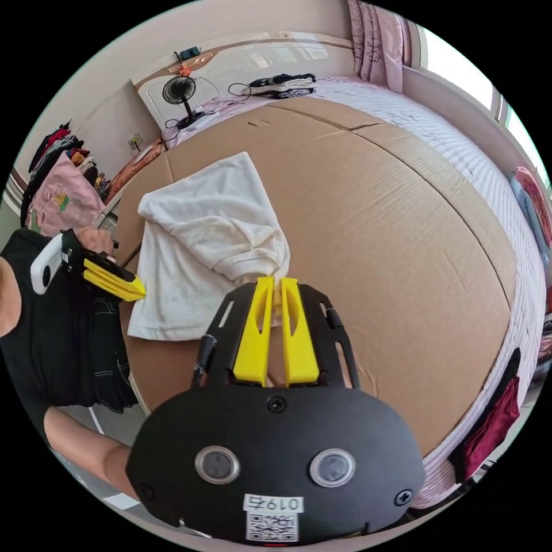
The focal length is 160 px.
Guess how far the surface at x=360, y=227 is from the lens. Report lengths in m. 0.298 m.
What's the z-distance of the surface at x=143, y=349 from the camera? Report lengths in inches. 11.8 in.
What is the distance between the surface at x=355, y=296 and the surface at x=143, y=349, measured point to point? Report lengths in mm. 494 mm.
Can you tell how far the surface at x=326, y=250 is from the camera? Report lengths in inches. 11.6 in.
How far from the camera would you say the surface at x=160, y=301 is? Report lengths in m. 0.300 m.
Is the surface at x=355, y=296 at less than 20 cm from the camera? No.
